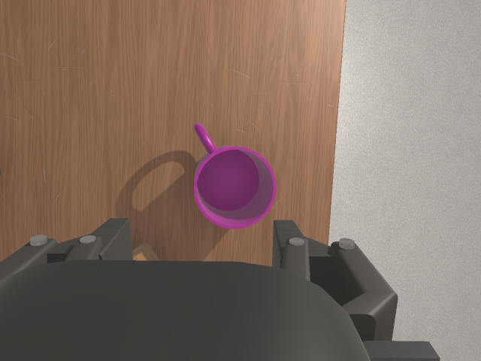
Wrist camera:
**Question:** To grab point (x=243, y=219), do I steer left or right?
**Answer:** right

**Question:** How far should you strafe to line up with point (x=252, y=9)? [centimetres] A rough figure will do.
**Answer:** right 3 cm

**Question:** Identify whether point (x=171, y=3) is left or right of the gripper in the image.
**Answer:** left

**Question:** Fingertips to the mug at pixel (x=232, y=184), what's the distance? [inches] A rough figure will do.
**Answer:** 13 in

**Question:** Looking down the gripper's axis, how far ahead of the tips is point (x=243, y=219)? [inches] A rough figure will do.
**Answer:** 10 in

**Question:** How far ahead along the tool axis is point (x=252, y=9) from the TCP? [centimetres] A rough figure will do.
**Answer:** 38 cm

